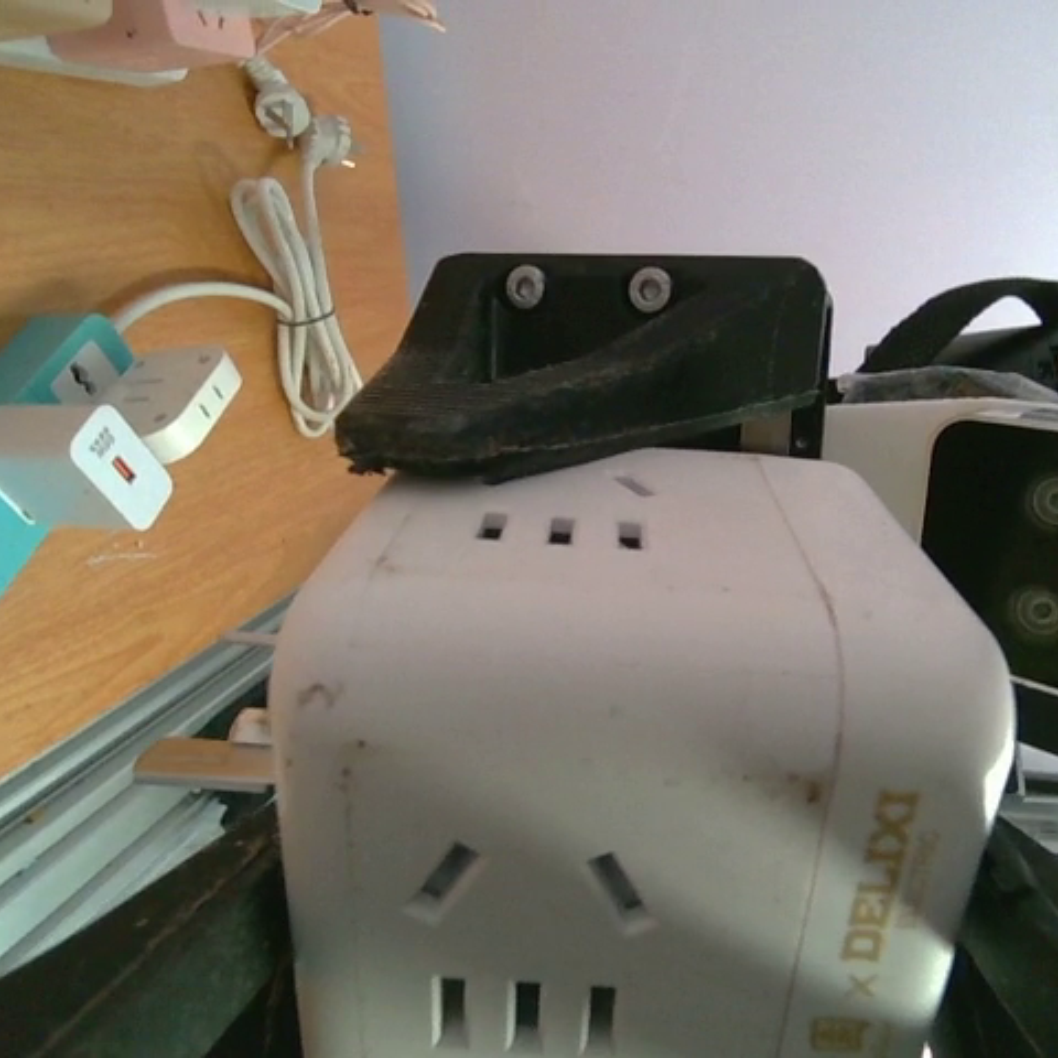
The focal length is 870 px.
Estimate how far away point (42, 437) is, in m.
0.319
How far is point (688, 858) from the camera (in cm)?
7.0
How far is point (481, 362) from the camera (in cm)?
13.8
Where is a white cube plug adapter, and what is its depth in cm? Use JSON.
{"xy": [642, 728], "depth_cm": 6.8}
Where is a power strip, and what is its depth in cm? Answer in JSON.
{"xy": [65, 358], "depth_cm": 36.7}
